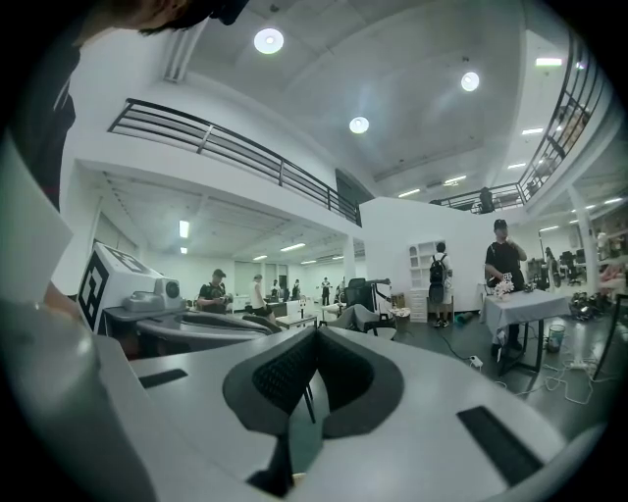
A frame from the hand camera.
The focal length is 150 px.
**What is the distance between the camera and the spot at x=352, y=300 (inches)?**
100.8

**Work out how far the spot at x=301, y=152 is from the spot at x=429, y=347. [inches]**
207.0

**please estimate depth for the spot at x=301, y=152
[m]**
3.788

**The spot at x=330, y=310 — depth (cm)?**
353.2

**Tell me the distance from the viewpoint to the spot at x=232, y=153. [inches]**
84.8

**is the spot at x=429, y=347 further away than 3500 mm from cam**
No

